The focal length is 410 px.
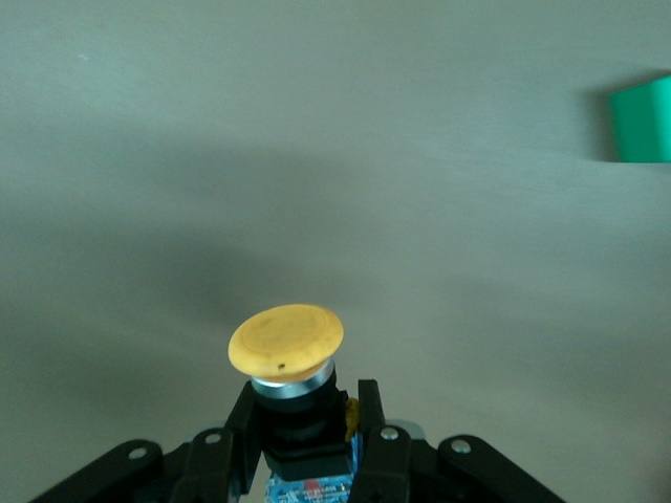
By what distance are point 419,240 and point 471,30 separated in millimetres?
149

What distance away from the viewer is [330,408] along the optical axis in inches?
5.42

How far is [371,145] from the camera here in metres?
0.297

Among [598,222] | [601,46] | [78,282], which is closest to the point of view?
[601,46]

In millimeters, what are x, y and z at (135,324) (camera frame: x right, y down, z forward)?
(-174, 61, 347)

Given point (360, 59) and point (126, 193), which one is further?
point (126, 193)

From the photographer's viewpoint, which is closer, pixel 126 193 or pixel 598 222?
pixel 598 222

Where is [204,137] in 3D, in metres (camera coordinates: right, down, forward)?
(-0.100, -0.087, 0.305)

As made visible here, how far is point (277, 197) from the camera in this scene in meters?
0.312

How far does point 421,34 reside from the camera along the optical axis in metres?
0.277

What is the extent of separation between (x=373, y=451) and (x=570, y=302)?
26.5 centimetres

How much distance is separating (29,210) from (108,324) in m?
0.113

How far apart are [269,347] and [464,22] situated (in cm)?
25.9

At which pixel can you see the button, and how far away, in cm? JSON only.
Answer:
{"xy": [286, 356], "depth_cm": 12.3}

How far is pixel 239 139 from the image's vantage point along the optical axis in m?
0.304

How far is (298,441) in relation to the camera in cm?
13.5

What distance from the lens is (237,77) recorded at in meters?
0.293

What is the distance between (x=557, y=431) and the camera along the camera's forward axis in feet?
1.108
